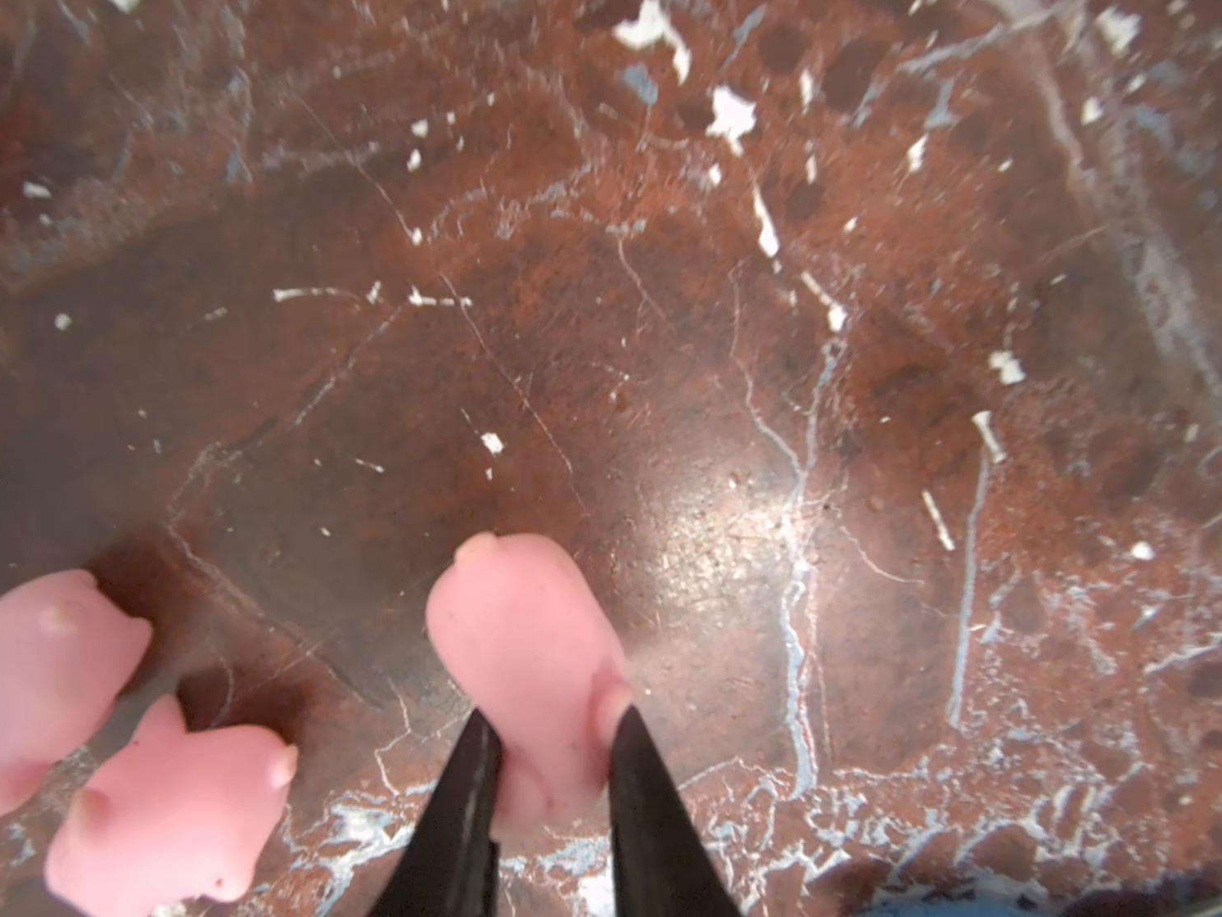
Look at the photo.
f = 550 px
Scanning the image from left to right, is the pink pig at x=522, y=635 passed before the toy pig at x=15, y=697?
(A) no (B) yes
(A)
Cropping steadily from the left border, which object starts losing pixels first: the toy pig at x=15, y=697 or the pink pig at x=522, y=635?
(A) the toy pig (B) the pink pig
(A)
